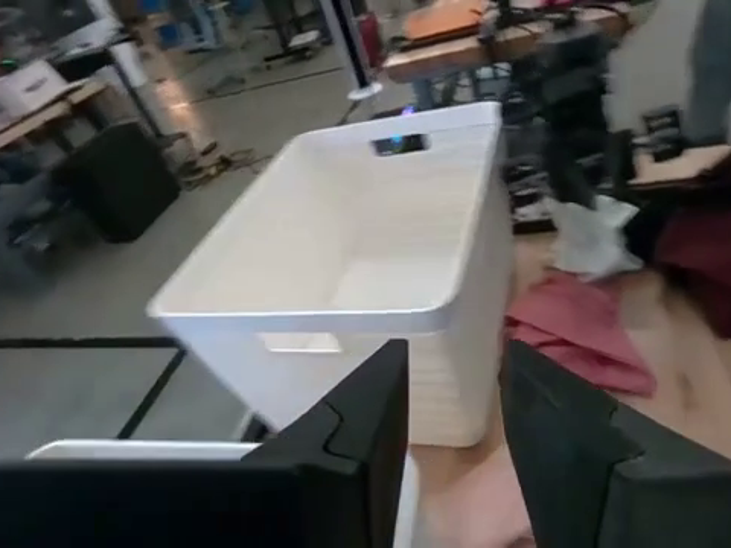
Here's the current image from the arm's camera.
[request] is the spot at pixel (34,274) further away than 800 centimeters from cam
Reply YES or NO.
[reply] NO
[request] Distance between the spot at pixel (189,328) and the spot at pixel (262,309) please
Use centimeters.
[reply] 15.6 centimeters
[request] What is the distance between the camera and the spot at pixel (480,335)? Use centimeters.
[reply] 46.0 centimeters
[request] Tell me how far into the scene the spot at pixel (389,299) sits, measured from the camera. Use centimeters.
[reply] 70.0 centimeters
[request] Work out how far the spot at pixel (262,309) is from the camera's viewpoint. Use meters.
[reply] 0.615 meters
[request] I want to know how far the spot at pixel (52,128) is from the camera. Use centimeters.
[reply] 357.8 centimeters
